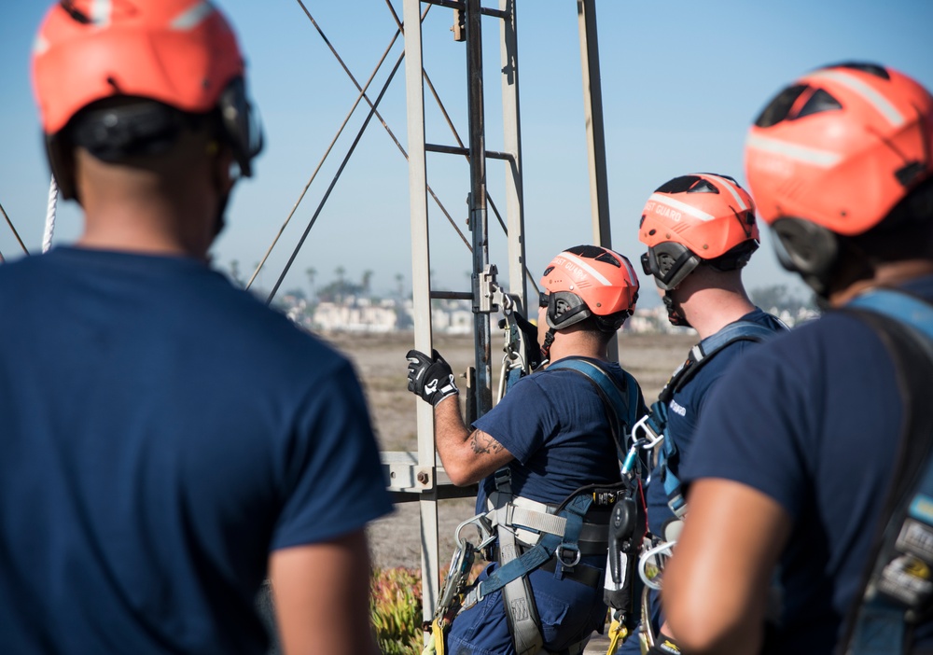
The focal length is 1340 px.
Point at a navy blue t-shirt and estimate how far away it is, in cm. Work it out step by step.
Pixel: (692, 412)
Endpoints: (649, 528), (756, 308)
Apparent size = sqrt((756 - 649)**2 + (528 - 308)**2) = 245 px
True size ~ 53.6 cm
Distance = focal length * true size / apparent size = 1340 * 53.6 / 245 = 293.2 cm
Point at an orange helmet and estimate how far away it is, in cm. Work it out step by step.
Pixel: (696, 227)
Endpoints: (642, 255), (751, 200)
Apparent size = sqrt((751 - 642)**2 + (255 - 200)**2) = 122 px
True size ~ 28.5 cm
Distance = focal length * true size / apparent size = 1340 * 28.5 / 122 = 313.0 cm
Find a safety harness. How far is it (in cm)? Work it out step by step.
Pixel: (673, 386)
Endpoints: (667, 502), (736, 321)
Apparent size = sqrt((736 - 667)**2 + (502 - 321)**2) = 194 px
True size ~ 42.8 cm
Distance = focal length * true size / apparent size = 1340 * 42.8 / 194 = 295.6 cm
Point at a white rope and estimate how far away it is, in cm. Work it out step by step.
Pixel: (50, 216)
Endpoints: (46, 251), (54, 175)
Apparent size = sqrt((54 - 46)**2 + (251 - 175)**2) = 76 px
True size ~ 14.7 cm
Distance = focal length * true size / apparent size = 1340 * 14.7 / 76 = 259.2 cm
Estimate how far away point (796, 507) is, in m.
1.985
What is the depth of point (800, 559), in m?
2.035
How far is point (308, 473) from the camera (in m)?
1.870
